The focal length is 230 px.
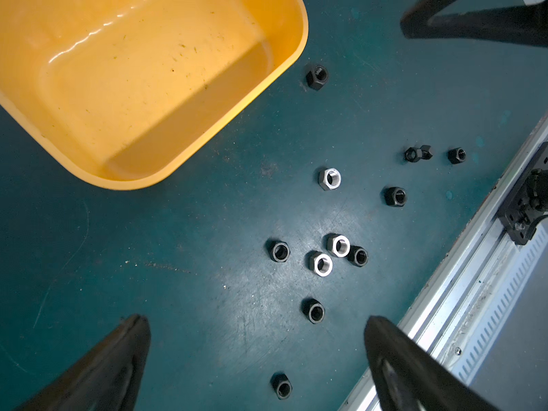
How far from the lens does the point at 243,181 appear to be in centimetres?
25.4

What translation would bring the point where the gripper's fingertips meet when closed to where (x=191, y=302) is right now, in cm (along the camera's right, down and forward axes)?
(-7.6, 4.3, 13.2)

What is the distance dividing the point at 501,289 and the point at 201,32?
0.551 metres

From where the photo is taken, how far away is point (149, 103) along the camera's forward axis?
8.67 inches

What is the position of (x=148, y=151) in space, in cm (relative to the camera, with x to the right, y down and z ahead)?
(-12.4, -5.0, 21.8)

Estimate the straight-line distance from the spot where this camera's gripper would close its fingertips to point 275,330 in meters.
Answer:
0.183

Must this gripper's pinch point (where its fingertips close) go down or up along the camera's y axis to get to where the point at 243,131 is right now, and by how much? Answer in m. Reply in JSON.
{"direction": "up", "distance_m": 0.126}

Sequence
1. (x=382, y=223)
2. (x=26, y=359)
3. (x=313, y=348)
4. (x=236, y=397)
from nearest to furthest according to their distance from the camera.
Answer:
(x=26, y=359)
(x=236, y=397)
(x=313, y=348)
(x=382, y=223)

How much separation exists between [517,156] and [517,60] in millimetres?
169

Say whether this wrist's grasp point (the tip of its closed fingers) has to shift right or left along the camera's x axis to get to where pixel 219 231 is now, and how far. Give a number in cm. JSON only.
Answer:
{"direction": "left", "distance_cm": 5.2}

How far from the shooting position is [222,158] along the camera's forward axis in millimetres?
247

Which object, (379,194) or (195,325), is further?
(379,194)

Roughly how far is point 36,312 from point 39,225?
0.069 m

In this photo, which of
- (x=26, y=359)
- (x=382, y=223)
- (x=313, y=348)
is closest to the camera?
(x=26, y=359)

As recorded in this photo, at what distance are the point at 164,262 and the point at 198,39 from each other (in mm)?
224

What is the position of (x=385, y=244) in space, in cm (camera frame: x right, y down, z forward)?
(14.8, 4.8, 32.1)

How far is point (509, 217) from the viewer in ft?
1.316

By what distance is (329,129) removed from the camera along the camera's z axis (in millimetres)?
297

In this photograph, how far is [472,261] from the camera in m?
0.378

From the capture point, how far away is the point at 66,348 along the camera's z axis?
0.623 feet

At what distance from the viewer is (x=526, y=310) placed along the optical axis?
1.353ft

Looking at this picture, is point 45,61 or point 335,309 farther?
point 335,309

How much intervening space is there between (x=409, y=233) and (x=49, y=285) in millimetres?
411

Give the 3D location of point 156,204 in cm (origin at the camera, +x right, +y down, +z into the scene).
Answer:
(-11.7, -0.1, 22.1)

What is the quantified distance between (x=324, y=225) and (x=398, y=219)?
0.385 ft

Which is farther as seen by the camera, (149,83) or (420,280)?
(420,280)

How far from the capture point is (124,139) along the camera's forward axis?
0.211 meters
